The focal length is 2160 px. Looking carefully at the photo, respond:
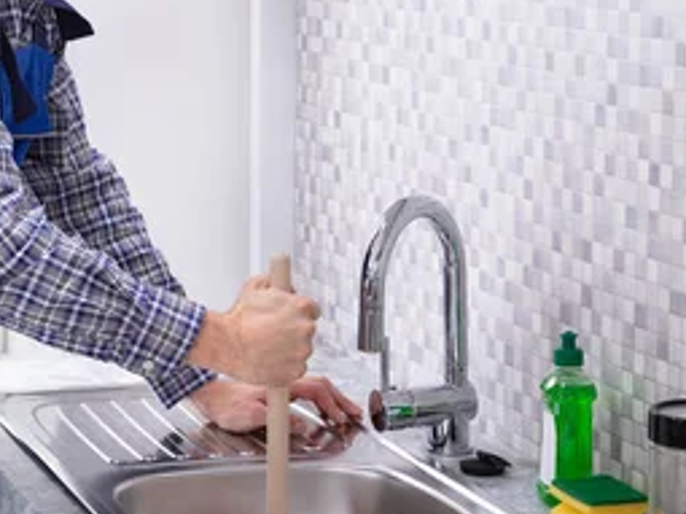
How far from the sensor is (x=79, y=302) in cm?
196

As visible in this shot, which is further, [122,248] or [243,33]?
[243,33]

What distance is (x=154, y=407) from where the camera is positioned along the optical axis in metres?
2.66

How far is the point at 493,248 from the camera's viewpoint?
2.46 metres

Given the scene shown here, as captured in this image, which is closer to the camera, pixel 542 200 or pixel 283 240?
pixel 542 200

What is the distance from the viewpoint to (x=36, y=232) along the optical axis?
1.93m

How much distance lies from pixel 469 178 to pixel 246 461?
0.43 m

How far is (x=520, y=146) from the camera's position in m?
2.38

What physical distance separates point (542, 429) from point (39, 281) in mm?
624

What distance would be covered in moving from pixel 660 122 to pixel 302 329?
393mm

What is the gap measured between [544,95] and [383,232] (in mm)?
235

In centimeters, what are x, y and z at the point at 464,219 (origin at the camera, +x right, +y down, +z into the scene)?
(14, -4, 254)

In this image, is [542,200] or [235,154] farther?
[235,154]

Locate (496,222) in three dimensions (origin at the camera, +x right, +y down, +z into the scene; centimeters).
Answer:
(17, -4, 245)

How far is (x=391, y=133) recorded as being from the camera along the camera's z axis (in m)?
2.77

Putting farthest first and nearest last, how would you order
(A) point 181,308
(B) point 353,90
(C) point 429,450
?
(B) point 353,90
(C) point 429,450
(A) point 181,308

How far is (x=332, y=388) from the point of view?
2538 millimetres

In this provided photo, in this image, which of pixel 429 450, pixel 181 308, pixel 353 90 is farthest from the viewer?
pixel 353 90

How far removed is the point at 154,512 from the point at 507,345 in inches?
17.1

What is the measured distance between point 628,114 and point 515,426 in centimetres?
44

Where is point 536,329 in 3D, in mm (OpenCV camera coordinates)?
(209, 78, 2359)

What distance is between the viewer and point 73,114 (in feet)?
8.14

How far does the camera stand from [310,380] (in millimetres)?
2525
